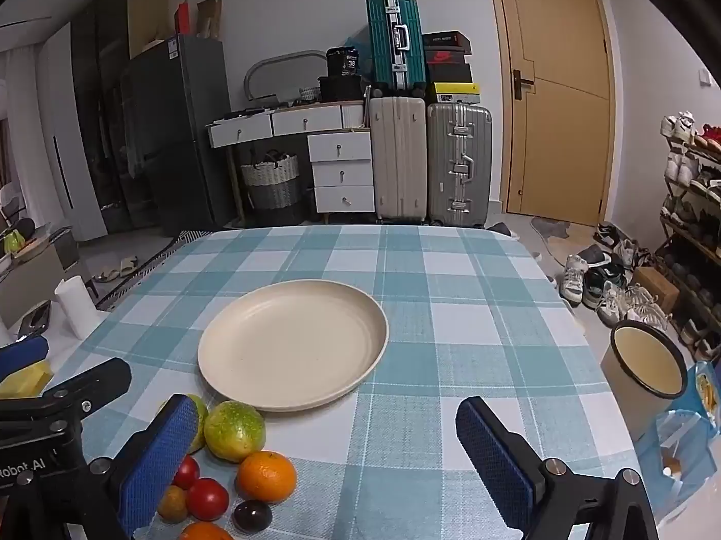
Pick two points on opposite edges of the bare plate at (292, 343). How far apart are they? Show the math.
Actual size ≈ 22.3 cm
Edge pixels: (199, 369), (387, 322)
Size in the image = sqrt((387 - 199)^2 + (369 - 322)^2) = 194 px
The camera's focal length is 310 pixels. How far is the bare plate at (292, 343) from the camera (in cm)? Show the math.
Distance from the camera = focal length * actual size / size in the image = 310 * 22.3 / 194 = 35.6 cm
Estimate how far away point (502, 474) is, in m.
0.072
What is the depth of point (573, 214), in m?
2.147
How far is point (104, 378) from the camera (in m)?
0.087
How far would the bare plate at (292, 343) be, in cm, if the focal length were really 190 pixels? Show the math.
Distance from the camera = focal length * actual size / size in the image = 190 * 22.3 / 194 = 21.8 cm
